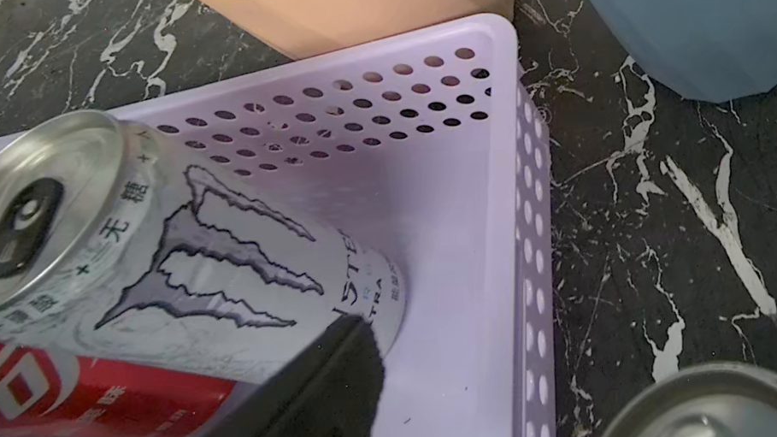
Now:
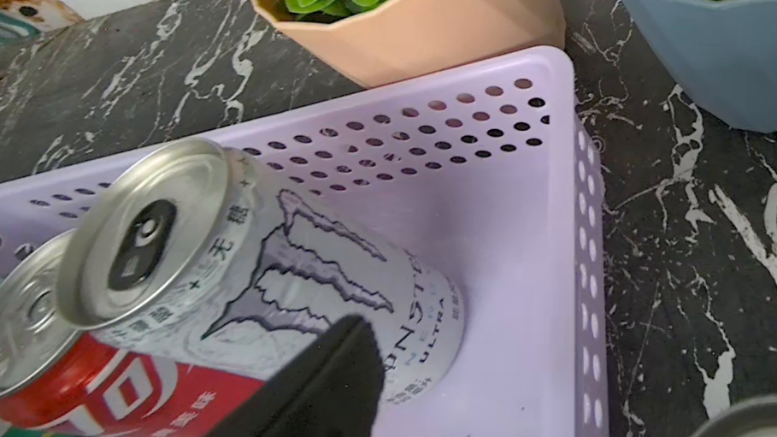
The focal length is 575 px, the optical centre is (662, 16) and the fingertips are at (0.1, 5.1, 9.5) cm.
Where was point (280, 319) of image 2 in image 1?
[190, 304]
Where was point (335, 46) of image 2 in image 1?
[257, 13]
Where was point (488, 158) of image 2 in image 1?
[430, 133]
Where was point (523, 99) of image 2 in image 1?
[465, 70]
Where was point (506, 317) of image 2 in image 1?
[448, 296]
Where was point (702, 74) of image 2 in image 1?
[653, 43]
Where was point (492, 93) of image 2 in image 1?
[432, 64]
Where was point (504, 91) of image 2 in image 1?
[445, 62]
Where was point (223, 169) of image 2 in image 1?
[118, 142]
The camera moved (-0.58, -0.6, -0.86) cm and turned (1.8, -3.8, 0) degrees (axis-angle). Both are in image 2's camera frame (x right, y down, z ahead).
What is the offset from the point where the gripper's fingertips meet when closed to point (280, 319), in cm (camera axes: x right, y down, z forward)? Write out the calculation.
Same point in image 1: (190, 304)
Lens distortion: small
Without the rotation = (190, 304) rotated by (-1.8, 3.8, 0) degrees = (244, 312)
Shift in x = 244 - 280 = -36 px
Pixels from centre = 244 - 662 = -418 px
Depth = (focal length * move right - pixels from centre * move ahead) / shift = (575 * (-0.58) - (-418) * (-0.86)) / (-36) = (-333.5 - 359.48) / (-36) = -692.98 / (-36) = 19.2 cm
Right of the camera ≈ -12.7 cm
Down from the camera ≈ 9.4 cm
From the fingertips = (right, down, depth) - fingertips = (-12.7, 9.4, 19.2) - (0.1, 5.1, 9.5) = (-12.8, 4.3, 9.7) cm
If I closed now, would that point be between the fingertips? no
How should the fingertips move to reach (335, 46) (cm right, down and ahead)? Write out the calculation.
Same point in image 1: (257, 13)
Lens distortion: small
Without the rotation = (257, 13) rotated by (-1.8, 3.8, 0) degrees = (311, 31)
Shift in x = 311 - 335 = -24 px
Pixels from centre = 311 - 662 = -351 px
Depth = (focal length * move right - pixels from centre * move ahead) / shift = (575 * (-0.58) - (-351) * (-0.86)) / (-24) = (-333.5 - 301.86) / (-24) = -635.36 / (-24) = 26.5 cm
Right of the camera = (x - centre x) * depth / focal length = (335 - 662) * 26.5 / 575 = -15.1 cm
Down from the camera = (y - centre y) * depth / focal length = (46 - 16) * 26.5 / 575 = 1.4 cm
From the fingertips = (right, down, depth) - fingertips = (-15.1, 1.4, 26.5) - (0.1, 5.1, 9.5) = (-15.2, -3.7, 17.0) cm
If I closed now, would that point be between the fingertips? no
